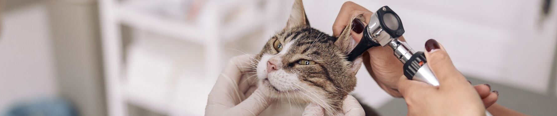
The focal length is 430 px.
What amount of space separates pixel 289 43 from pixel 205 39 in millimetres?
872

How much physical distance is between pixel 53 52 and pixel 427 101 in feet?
6.34

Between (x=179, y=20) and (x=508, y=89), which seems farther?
(x=179, y=20)

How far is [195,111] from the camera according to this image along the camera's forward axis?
1616 millimetres

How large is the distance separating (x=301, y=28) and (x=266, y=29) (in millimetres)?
985

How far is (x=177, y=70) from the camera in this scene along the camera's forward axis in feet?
5.41

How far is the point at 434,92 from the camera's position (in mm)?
472

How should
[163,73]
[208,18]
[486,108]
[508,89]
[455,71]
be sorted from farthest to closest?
[163,73] > [208,18] > [508,89] > [486,108] > [455,71]

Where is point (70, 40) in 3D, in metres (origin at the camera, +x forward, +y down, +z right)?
(1.87, -0.08, -0.90)

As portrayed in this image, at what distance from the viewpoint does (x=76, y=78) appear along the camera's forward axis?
77.4 inches

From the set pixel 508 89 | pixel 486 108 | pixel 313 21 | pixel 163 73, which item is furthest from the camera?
pixel 163 73

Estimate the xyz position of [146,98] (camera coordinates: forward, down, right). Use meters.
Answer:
(1.72, 0.16, -0.52)

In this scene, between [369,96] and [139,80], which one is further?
[139,80]

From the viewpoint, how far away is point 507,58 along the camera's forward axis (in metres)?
1.54

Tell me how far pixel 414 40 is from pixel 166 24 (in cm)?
85

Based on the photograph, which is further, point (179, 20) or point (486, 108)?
point (179, 20)

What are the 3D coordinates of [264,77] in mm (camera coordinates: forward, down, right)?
(569, 25, -18)

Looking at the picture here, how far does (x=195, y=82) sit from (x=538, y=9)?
3.87ft

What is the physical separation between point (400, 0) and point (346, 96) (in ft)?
2.78

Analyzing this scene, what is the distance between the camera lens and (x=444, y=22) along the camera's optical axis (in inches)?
55.8

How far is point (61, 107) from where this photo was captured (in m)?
1.89

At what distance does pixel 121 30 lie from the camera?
1843mm

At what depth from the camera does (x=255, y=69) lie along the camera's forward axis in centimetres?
60
